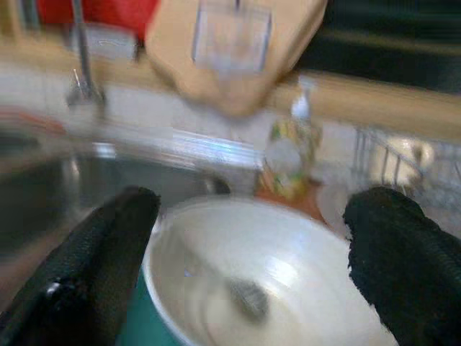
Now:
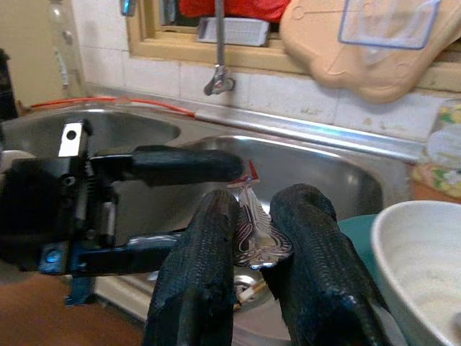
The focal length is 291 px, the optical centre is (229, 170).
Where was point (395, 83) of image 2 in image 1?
[245, 101]
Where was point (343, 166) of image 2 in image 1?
[200, 175]
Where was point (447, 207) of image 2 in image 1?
[238, 206]
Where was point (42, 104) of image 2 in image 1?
out of view
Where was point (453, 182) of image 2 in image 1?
[286, 186]
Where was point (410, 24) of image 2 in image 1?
[249, 51]
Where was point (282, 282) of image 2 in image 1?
on the gripper
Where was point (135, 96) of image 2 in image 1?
out of view
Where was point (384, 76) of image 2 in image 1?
[236, 95]
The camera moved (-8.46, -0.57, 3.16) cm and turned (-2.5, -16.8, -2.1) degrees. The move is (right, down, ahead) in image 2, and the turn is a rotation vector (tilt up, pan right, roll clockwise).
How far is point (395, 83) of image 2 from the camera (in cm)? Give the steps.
In image 1: (245, 101)
Lens distortion: small
With the camera's turn undone = (245, 101) rotated by (2.5, 16.8, 2.1) degrees = (338, 85)
Shift in x = 338 - 395 = -57 px
Pixels from centre = 338 - 229 = 109 px
Depth = (focal length · move right - pixels from centre · move ahead) / shift = (291 · (-8.46) - 109 · 3.16) / (-57) = (-2461.86 - 344.44) / (-57) = -2806.3 / (-57) = 49.2 cm
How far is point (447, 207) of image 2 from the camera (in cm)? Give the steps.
In image 1: (238, 206)
Lens distortion: small
With the camera's turn undone = (238, 206) rotated by (2.5, 16.8, 2.1) degrees = (325, 197)
Shift in x = 325 - 447 = -122 px
Pixels from centre = 325 - 229 = 96 px
Depth = (focal length · move right - pixels from centre · move ahead) / shift = (291 · (-8.46) - 96 · 3.16) / (-122) = (-2461.86 - 303.36) / (-122) = -2765.22 / (-122) = 22.7 cm
